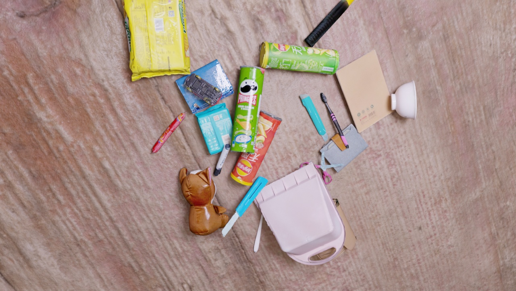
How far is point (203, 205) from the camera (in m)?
1.00
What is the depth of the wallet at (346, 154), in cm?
115.2
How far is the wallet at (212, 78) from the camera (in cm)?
101.9
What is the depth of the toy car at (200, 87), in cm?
98.6
